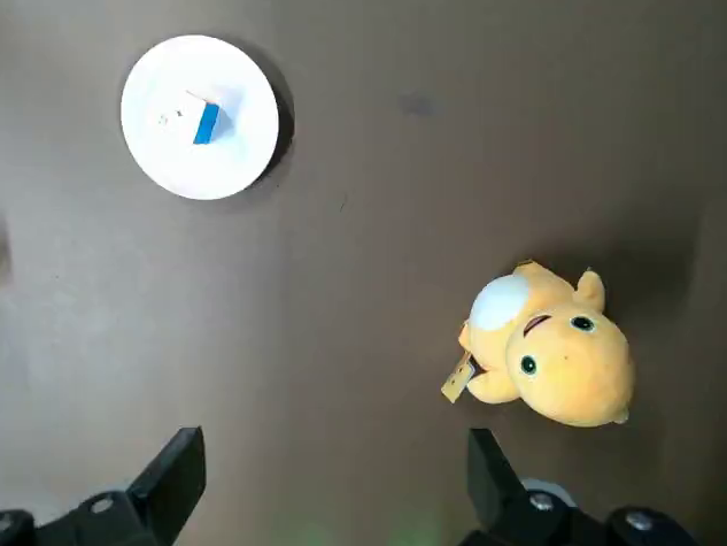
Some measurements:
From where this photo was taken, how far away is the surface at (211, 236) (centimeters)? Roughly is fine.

57

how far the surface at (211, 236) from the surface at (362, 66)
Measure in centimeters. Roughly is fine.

28

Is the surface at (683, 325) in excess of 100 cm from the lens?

no

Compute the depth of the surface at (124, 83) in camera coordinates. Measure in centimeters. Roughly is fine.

53

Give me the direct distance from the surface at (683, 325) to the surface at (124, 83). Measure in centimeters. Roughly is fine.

79

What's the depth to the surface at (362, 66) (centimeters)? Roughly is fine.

53

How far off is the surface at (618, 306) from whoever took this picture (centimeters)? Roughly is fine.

59

